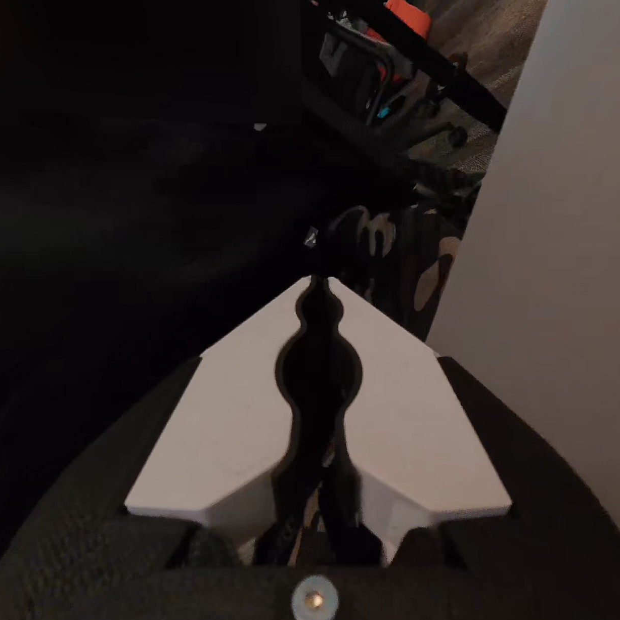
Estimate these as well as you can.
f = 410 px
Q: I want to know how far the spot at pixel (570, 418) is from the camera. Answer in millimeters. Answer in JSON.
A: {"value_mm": 117}
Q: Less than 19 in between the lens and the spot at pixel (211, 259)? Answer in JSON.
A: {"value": true}
